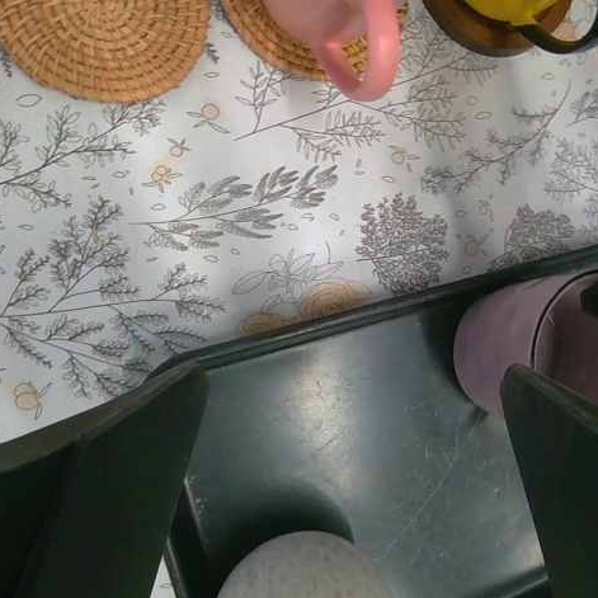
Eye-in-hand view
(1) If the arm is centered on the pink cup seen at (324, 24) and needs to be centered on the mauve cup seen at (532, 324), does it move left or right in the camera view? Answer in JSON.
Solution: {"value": "right"}
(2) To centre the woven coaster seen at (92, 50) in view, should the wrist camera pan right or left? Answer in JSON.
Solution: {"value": "left"}
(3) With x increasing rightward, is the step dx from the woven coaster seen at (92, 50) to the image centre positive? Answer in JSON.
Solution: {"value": "yes"}
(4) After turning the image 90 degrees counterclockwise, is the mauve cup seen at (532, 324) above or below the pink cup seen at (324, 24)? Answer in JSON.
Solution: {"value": "above"}
